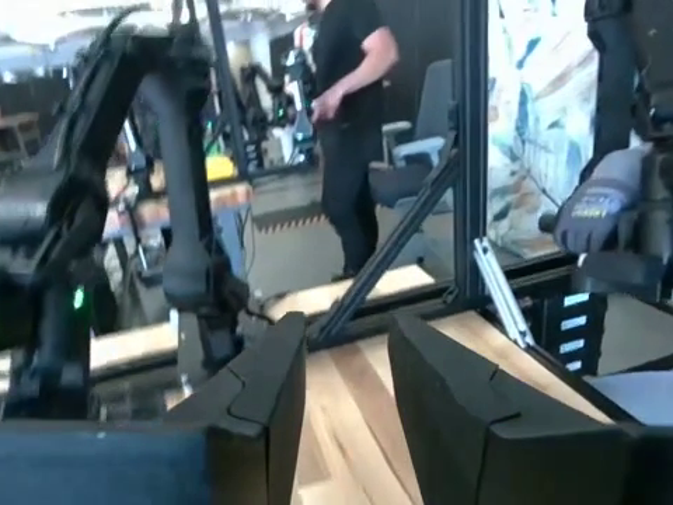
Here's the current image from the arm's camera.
**Question:** What's the depth to the point at column 63, row 309? Use a full sentence.
**Answer:** Along the camera's viewing axis, the point at column 63, row 309 is 0.333 metres out.

**Question:** Depth of the point at column 393, row 436 from the viewer? Use a full sentence.
**Answer:** From where the picture was taken, the point at column 393, row 436 is about 0.472 metres away.

**Question:** Range to the point at column 30, row 187? Use a full sentence.
**Answer:** The point at column 30, row 187 appears at a camera distance of 0.333 metres.

**Question:** Who's closer to the camera, the point at column 255, row 414 or the point at column 23, row 234? Use a full sentence.
**Answer:** Between the point at column 255, row 414 and the point at column 23, row 234, the lens is nearest to the point at column 255, row 414.

**Question:** whether the point at column 474, row 314 is farther from the viewer than the point at column 76, row 243
(Y/N)
**Answer:** Y

**Question:** How distant is the point at column 393, row 436 from the point at column 76, row 243? Use a full sentence.
**Answer:** The point at column 76, row 243 and the point at column 393, row 436 sit about 0.352 metres from each other.

**Question:** How long would a straight line from the point at column 255, row 414 to the point at column 23, row 234 be? Use a full sentence.
**Answer:** The 3D distance between the point at column 255, row 414 and the point at column 23, row 234 comes to 0.347 metres.

